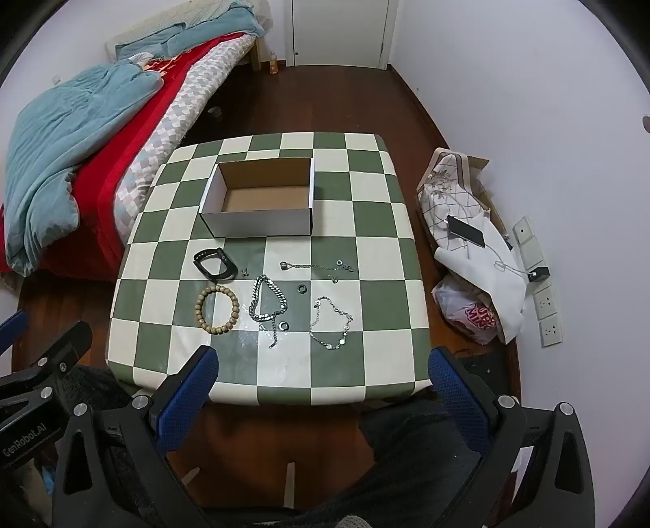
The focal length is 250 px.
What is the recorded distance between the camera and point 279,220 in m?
0.382

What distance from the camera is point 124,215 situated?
1.470 feet

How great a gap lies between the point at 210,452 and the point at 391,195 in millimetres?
914

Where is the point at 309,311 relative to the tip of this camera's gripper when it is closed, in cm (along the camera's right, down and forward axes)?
(-2.3, 1.7, 23.9)

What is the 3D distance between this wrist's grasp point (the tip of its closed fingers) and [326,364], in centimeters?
22.7

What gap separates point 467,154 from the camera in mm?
957

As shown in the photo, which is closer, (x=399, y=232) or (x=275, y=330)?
(x=275, y=330)

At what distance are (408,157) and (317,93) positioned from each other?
874mm

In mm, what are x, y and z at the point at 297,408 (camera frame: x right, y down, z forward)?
(-83, 413, 700)

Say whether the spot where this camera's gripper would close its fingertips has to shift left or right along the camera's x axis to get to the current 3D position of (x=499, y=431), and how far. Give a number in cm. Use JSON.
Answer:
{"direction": "right", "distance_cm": 4.9}

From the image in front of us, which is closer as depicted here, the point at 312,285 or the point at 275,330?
the point at 275,330

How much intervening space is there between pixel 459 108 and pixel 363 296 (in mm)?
1206

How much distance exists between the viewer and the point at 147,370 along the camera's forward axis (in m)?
0.314

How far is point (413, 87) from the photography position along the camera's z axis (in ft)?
4.480

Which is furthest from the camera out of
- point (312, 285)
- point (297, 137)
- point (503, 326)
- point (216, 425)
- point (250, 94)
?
point (250, 94)

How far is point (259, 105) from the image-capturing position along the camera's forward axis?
1360 mm

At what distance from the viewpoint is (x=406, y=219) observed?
17.53 inches

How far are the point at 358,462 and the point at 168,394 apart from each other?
808 millimetres

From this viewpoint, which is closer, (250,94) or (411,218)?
(411,218)

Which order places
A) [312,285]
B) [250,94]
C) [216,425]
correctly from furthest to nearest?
1. [250,94]
2. [216,425]
3. [312,285]

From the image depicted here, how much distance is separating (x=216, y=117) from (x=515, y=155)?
5.484ft

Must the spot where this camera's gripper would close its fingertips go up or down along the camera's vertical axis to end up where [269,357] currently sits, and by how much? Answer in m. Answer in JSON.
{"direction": "down", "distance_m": 0.080}

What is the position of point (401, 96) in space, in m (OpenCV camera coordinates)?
(0.595, -1.381, 1.501)

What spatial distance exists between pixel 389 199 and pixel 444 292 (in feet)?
1.553

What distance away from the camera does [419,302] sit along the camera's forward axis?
1.245 feet

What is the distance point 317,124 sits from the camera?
1263 mm

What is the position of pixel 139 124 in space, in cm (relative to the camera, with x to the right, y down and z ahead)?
(-59.7, -49.0, 53.5)
